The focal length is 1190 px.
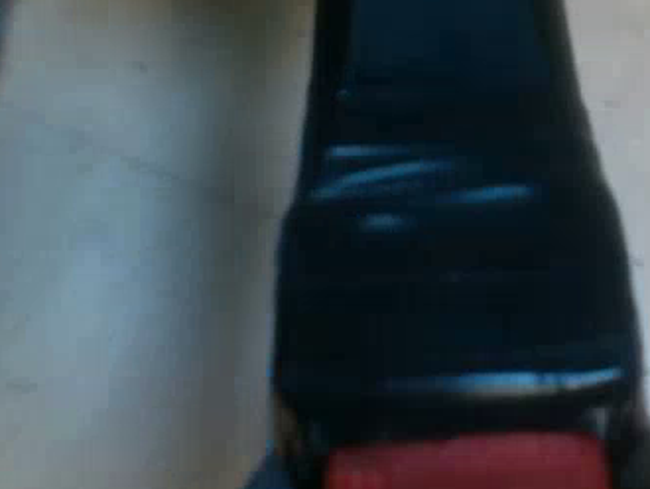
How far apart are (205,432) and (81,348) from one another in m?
0.030

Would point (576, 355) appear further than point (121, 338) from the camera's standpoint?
No

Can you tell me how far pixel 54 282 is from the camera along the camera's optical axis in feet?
0.816

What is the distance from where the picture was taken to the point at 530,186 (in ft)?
0.293

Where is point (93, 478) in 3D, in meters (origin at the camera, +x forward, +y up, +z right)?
(0.240, -0.046, -0.045)

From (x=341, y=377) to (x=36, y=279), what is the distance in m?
0.175

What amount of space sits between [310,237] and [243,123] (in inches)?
6.66

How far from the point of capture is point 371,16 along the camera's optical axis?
10.2 centimetres

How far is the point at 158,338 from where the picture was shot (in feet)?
0.810

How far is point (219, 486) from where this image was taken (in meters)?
0.241

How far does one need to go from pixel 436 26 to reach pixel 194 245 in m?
0.158

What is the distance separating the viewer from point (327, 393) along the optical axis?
0.084m

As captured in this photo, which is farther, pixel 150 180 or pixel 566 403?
pixel 150 180

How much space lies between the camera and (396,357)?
8.4 cm

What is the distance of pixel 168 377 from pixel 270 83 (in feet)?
0.219

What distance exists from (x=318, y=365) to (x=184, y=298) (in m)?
0.165

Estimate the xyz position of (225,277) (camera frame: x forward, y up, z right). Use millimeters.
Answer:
(250, -7, -21)

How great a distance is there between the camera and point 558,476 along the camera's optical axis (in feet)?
0.266

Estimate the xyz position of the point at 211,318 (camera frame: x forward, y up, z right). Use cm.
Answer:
(24.8, -1.5, -2.3)

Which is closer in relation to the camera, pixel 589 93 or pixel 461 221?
pixel 461 221

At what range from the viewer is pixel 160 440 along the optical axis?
242 millimetres
